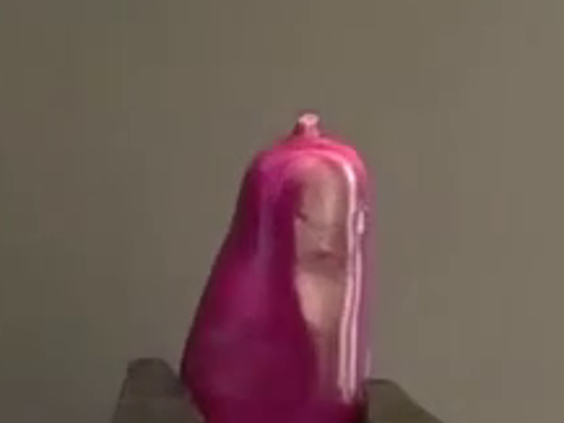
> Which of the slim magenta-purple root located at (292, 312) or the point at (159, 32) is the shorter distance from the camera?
I'd say the slim magenta-purple root located at (292, 312).
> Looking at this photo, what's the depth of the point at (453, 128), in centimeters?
Close to 24.1 cm.
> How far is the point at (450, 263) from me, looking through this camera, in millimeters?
Roughly 232 mm from the viewpoint.
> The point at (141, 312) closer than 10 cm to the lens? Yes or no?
No
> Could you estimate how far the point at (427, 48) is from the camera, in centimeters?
Approximately 24.5 cm.
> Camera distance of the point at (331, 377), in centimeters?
Roughly 10.1 cm.
